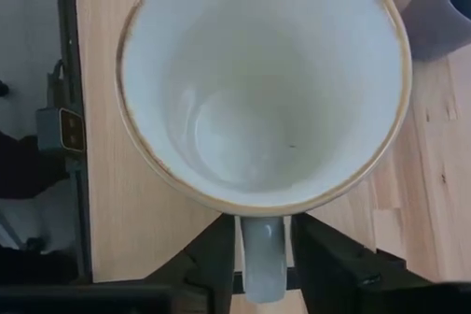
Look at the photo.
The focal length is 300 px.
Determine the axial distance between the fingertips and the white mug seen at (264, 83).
About 26 mm

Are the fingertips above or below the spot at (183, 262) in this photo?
Above

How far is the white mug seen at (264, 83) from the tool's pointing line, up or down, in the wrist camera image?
Up: 46 mm

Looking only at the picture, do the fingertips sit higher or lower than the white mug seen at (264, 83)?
Lower

